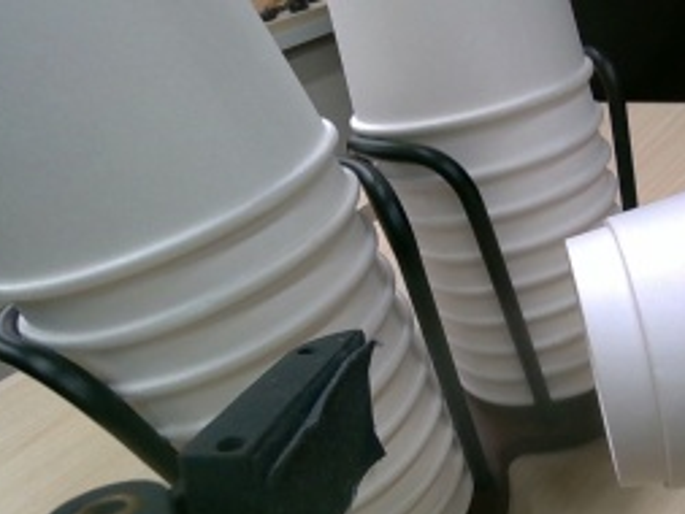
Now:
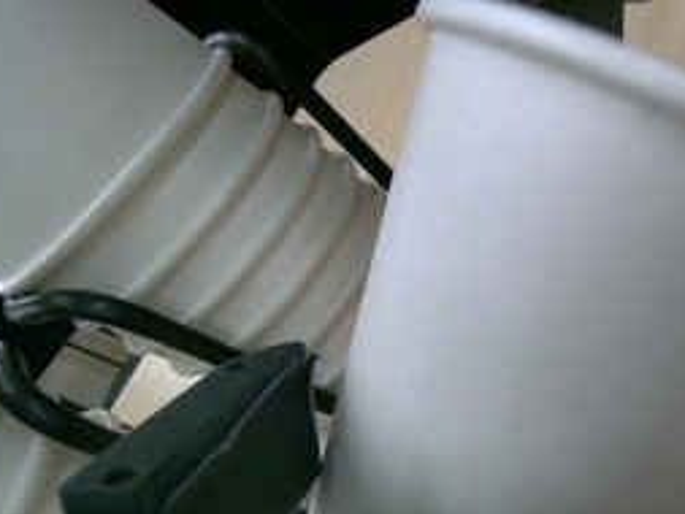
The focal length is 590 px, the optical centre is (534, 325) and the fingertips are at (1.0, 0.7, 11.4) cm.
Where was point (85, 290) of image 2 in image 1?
[446, 154]
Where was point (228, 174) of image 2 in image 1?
[559, 140]
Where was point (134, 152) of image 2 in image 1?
[524, 93]
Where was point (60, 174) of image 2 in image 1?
[485, 77]
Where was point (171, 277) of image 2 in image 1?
[499, 179]
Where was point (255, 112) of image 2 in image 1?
[588, 114]
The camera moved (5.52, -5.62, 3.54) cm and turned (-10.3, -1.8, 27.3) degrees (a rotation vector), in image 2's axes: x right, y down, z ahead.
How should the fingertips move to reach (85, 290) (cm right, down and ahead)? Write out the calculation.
Same point in image 1: (446, 154)
Lens distortion: small
With the camera's turn undone = (446, 154) rotated by (10.3, 1.8, -27.3) degrees = (361, 98)
Shift in x = 361 - 85 = 276 px
Pixels from centre = 361 - 534 = -173 px
Depth = (focal length × move right - pixels from centre × move ahead) / shift = (590 × 5.52 - (-173) × 3.54) / 276 = (3256.8 - (-612.42)) / 276 = 3869.22 / 276 = 14.0 cm
Right of the camera = (x - centre x) × depth / focal length = (85 - 534) × 14.0 / 590 = -10.7 cm
Down from the camera = (y - centre y) × depth / focal length = (290 - 325) × 14.0 / 590 = -0.8 cm
From the fingertips = (right, down, depth) - fingertips = (-10.7, -0.8, 14.0) - (1.0, 0.7, 11.4) = (-11.7, -1.5, 2.6) cm
Between the fingers? no
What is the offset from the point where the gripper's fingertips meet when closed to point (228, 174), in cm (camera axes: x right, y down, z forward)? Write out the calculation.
Same point in image 1: (559, 140)
Lens distortion: small
With the camera's turn undone = (559, 140) rotated by (10.3, 1.8, -27.3) degrees = (459, 25)
Shift in x = 459 - 228 = 231 px
Pixels from centre = 459 - 534 = -75 px
Depth = (focal length × move right - pixels from centre × move ahead) / shift = (590 × 5.52 - (-75) × 3.54) / 231 = (3256.8 - (-265.5)) / 231 = 3522.3 / 231 = 15.2 cm
Right of the camera = (x - centre x) × depth / focal length = (228 - 534) × 15.2 / 590 = -7.9 cm
Down from the camera = (y - centre y) × depth / focal length = (174 - 325) × 15.2 / 590 = -3.9 cm
From the fingertips = (right, down, depth) - fingertips = (-7.9, -3.9, 15.2) - (1.0, 0.7, 11.4) = (-8.9, -4.6, 3.8) cm
Between the fingers? no
